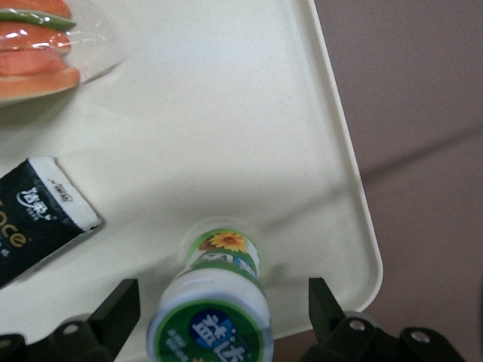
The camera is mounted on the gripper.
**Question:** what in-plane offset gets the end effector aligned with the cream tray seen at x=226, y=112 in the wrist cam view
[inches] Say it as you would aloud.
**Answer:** zero inches left; four inches up

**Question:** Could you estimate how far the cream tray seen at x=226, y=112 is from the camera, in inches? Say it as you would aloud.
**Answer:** seven inches

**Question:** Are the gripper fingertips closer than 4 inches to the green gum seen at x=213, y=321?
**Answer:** yes

